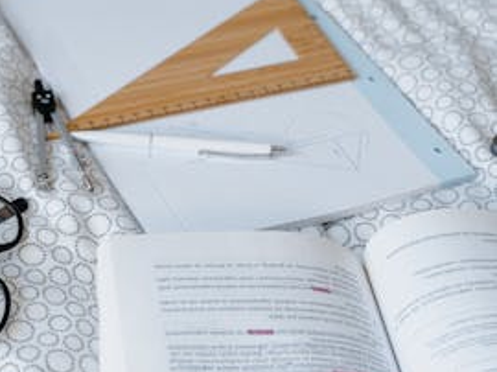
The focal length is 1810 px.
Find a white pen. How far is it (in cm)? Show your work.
Pixel: (179, 144)
Edges: (72, 135), (284, 151)
Apparent span = √((284 − 72)² + (151 − 135)²) = 213 px
True span ≈ 12.3 cm
Depth = focal length × true span / apparent span = 1810 × 12.3 / 213 = 104.5 cm
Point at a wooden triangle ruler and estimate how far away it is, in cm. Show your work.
Pixel: (216, 70)
Edges: (69, 126), (323, 34)
Apparent span = √((323 − 69)² + (126 − 34)²) = 270 px
True span ≈ 16.6 cm
Depth = focal length × true span / apparent span = 1810 × 16.6 / 270 = 111.3 cm
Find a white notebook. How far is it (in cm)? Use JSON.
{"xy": [304, 124], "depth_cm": 107.9}
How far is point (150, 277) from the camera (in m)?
0.950
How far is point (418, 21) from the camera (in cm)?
115.3
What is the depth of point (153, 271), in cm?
95.2
